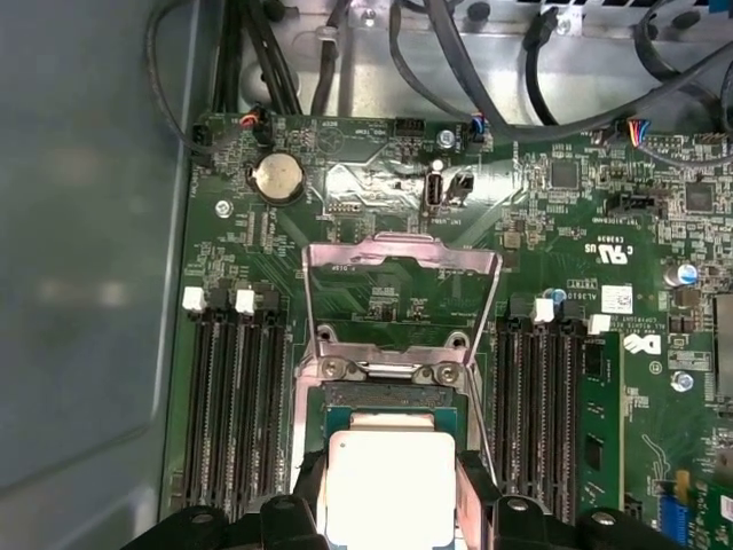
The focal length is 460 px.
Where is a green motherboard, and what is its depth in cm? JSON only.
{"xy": [607, 395], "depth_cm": 16.1}
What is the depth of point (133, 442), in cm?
16.5
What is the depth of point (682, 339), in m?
0.188
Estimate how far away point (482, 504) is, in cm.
11.4
